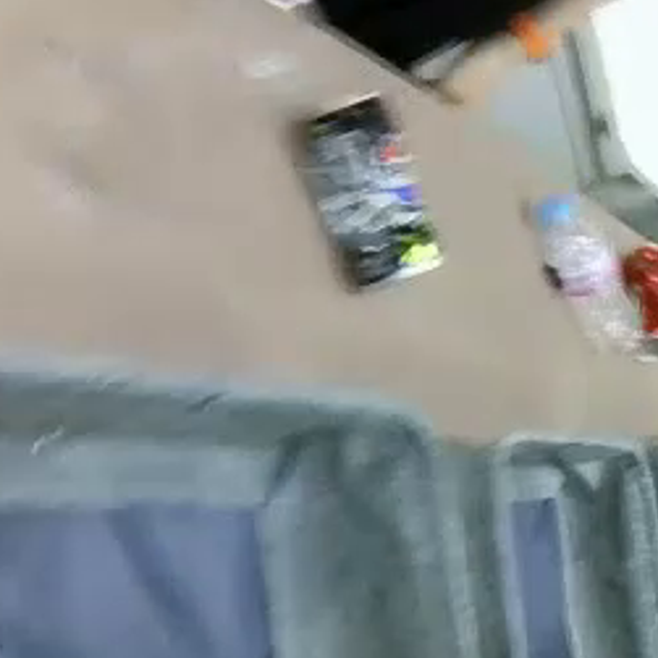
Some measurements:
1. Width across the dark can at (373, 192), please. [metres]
0.064 meters
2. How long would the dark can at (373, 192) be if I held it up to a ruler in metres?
0.106 meters
